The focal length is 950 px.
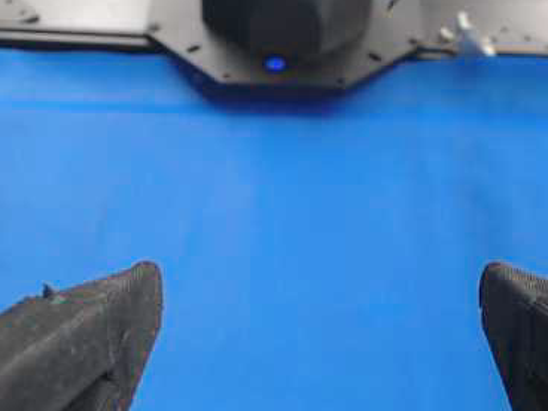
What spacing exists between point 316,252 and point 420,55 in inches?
7.75

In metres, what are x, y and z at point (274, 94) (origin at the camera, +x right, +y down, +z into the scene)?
(0.001, -0.075, 0.644)

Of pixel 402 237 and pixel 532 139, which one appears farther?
pixel 532 139

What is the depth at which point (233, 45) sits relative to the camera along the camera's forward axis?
655 millimetres

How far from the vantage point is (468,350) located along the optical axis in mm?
503

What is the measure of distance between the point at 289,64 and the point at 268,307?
0.643 feet

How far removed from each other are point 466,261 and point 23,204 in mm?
266

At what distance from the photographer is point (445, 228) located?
0.57 m

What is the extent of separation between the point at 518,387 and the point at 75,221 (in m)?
0.45

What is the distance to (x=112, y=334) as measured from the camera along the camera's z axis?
0.14 meters

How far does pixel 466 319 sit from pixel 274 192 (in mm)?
144

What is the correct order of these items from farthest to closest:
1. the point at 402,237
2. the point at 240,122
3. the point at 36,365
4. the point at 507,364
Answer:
the point at 240,122
the point at 402,237
the point at 507,364
the point at 36,365

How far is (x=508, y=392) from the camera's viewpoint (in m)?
0.15

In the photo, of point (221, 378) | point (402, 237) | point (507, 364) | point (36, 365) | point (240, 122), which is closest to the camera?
point (36, 365)

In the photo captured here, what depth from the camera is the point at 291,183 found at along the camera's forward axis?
593mm

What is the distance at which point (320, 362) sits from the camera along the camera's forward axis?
1.622 ft

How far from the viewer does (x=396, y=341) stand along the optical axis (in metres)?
0.51

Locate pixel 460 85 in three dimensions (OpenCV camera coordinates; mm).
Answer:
(129, -83, 657)

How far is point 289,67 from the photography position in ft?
2.11

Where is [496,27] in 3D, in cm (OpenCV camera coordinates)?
(17.1, -13.7, 73.1)

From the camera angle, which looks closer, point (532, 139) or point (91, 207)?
point (91, 207)

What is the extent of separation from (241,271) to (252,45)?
0.607 feet

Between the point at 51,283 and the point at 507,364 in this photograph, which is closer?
the point at 507,364
